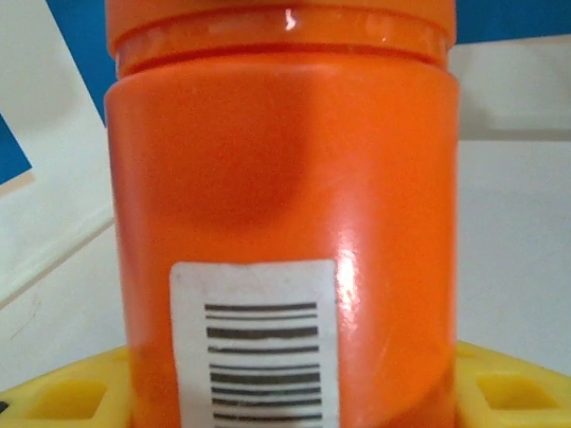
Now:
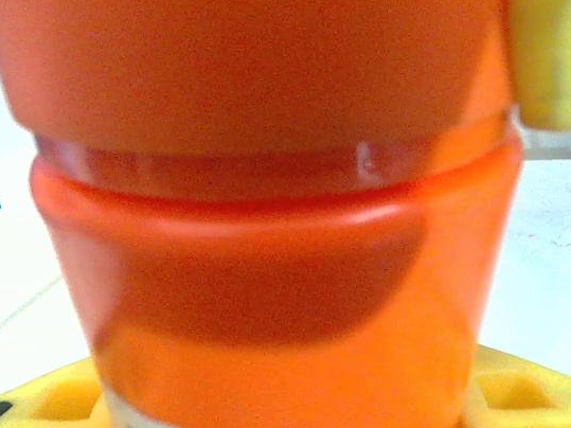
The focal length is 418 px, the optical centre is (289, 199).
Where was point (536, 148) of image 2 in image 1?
out of view
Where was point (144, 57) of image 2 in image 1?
out of view
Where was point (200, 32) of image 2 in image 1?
out of view
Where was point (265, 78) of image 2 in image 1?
out of view
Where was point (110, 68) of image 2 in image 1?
out of view
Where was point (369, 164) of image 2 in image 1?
moved
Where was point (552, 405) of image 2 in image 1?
on the gripper
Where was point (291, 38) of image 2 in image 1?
out of view
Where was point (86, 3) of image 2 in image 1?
out of view
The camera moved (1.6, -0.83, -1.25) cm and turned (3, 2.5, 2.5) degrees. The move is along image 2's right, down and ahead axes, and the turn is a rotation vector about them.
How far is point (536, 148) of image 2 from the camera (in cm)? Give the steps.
Match in image 1: out of view, so can't triangulate
Depth by eye ≈ 62.1 cm
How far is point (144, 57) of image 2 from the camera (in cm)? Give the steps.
Match in image 1: out of view, so can't triangulate
Depth by eye ≈ 3.7 cm
